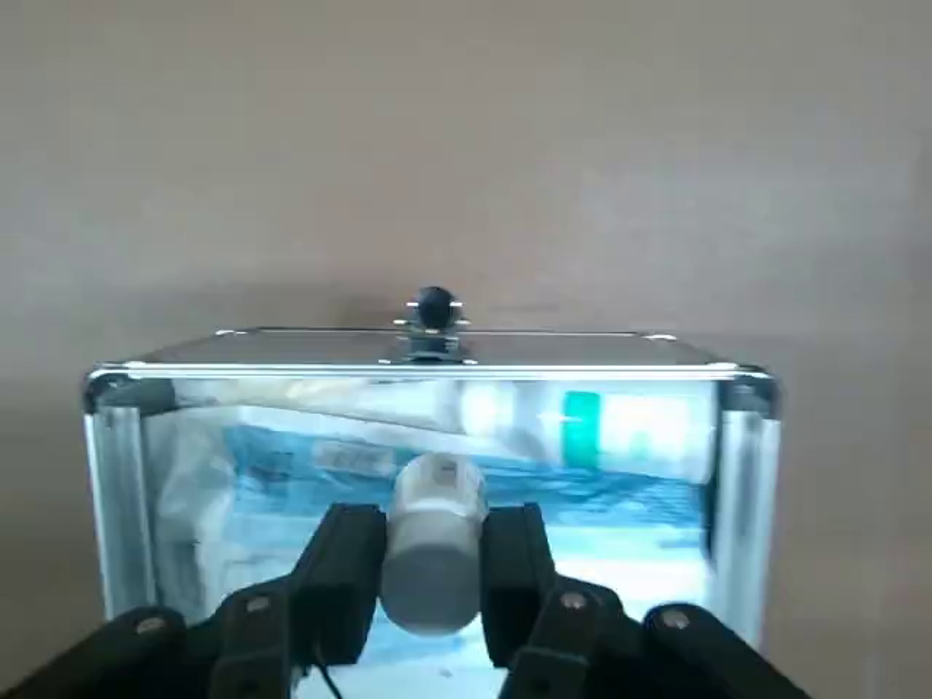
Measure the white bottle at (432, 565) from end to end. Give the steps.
Actual span ~ 4.5 cm
Endpoints: (426, 634), (442, 455)
Span in pixels = sqrt((442 - 426)**2 + (634 - 455)**2) = 180 px
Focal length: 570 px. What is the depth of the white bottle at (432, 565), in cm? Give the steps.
Depth = focal length * actual span / span in pixels = 570 * 4.5 / 180 = 14.2 cm
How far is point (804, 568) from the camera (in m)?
0.333
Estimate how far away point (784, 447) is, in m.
0.322
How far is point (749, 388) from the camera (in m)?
0.198
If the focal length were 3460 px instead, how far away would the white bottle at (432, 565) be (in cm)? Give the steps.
Depth = focal length * actual span / span in pixels = 3460 * 4.5 / 180 = 86.5 cm
